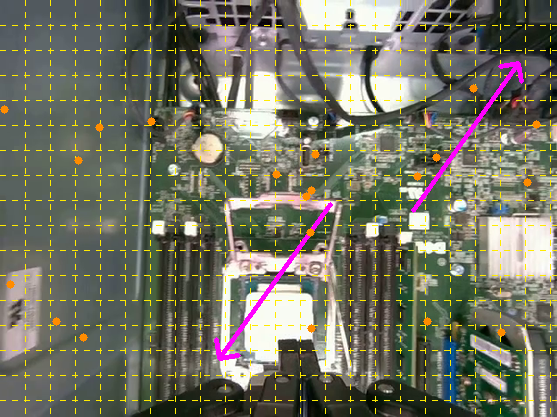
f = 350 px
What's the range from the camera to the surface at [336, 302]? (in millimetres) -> ~230 mm.
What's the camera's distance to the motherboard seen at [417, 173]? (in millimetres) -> ~237 mm.
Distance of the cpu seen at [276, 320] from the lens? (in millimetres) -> ~222 mm.
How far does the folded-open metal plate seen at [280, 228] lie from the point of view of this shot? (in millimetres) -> ~234 mm.
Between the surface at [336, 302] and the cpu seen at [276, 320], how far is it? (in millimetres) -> ~41 mm.
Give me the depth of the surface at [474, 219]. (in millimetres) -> ~236 mm.
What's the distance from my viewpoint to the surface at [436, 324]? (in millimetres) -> ~232 mm.
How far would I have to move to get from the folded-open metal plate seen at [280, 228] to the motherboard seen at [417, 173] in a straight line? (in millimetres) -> ~102 mm.
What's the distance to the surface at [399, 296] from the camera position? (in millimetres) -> ~219 mm.
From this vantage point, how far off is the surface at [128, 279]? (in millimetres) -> ~213 mm.
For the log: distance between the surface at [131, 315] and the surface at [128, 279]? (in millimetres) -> ~24 mm.
